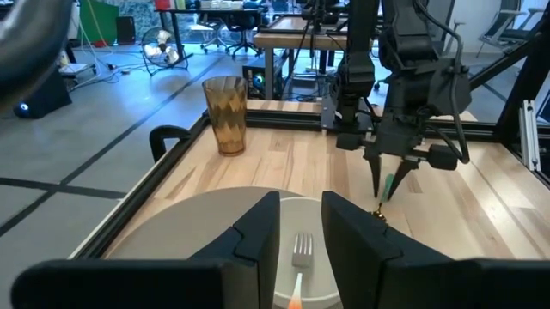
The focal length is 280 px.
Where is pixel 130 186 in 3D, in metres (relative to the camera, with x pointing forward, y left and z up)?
(1.851, 0.980, -0.198)

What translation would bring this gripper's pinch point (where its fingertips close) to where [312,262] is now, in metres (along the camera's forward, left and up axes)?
(0.274, -0.039, -0.126)

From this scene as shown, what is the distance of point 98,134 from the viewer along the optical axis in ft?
8.090

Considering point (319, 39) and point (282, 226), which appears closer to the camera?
point (282, 226)

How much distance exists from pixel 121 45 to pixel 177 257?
5264 millimetres

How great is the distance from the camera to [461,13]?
137.91 inches

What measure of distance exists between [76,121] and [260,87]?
1.844 m

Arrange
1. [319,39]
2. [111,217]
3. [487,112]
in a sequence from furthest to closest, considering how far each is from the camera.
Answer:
[487,112] > [319,39] > [111,217]

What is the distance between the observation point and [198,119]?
739 mm

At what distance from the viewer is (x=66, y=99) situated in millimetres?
3003

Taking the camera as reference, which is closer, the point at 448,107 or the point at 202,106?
the point at 448,107

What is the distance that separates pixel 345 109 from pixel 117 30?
4950 millimetres

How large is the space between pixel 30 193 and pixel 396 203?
2.250 metres

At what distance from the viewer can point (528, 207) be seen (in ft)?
1.559

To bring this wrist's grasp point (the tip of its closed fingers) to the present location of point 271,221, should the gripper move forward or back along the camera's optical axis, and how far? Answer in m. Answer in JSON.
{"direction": "back", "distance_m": 0.031}

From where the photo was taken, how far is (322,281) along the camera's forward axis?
1.186 feet

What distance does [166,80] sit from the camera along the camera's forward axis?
3.627 m

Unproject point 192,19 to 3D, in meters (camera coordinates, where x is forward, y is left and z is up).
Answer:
(4.109, 1.246, 2.051)

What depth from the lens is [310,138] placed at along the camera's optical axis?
2.240 feet

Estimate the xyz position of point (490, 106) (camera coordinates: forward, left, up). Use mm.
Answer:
(2751, -2134, 503)

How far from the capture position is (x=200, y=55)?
465.5 cm

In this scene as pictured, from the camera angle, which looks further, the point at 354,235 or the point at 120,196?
the point at 120,196

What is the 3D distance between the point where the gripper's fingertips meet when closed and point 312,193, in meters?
0.410

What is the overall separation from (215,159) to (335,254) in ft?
1.788

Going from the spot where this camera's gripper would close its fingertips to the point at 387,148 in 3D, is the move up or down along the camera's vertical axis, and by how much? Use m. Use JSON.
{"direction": "up", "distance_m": 0.032}

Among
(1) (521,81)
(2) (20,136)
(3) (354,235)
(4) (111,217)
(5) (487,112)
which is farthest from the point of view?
(5) (487,112)

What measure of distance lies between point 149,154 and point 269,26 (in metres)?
1.338
